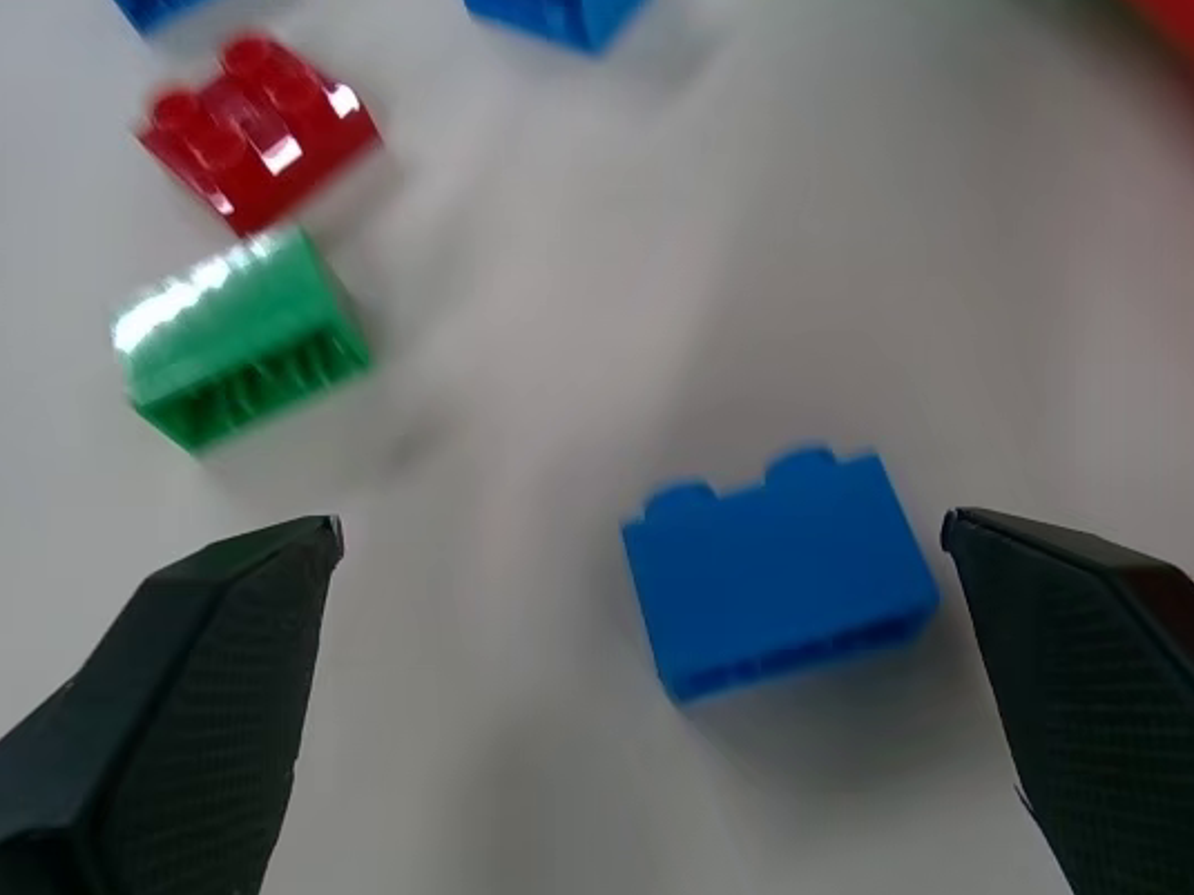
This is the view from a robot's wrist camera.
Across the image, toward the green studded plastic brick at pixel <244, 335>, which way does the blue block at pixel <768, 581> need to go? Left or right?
left
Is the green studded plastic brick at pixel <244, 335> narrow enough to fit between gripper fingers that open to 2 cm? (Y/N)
N
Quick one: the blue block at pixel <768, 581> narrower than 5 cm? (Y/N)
Y
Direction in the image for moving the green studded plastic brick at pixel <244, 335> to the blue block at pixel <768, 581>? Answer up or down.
down
